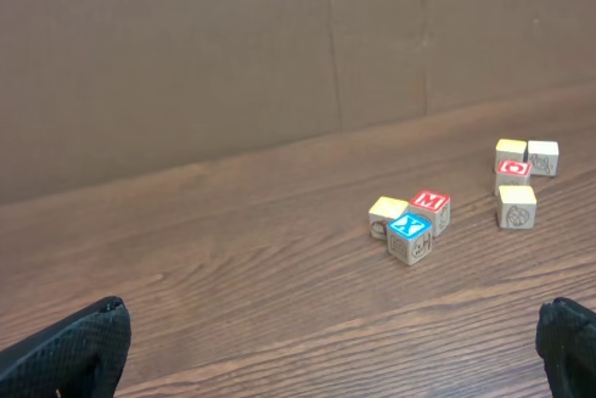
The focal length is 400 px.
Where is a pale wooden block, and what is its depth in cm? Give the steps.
Pixel: (516, 201)
Opposite edges: (516, 185), (516, 228)
Apparent size = 228 − 185 = 43 px
Real size ≈ 4.0 cm
Distance = focal length × real size ÷ apparent size = 400 × 4.0 ÷ 43 = 37.2 cm
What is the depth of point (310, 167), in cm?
53.9
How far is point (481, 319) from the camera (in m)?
0.291
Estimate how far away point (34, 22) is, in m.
0.495
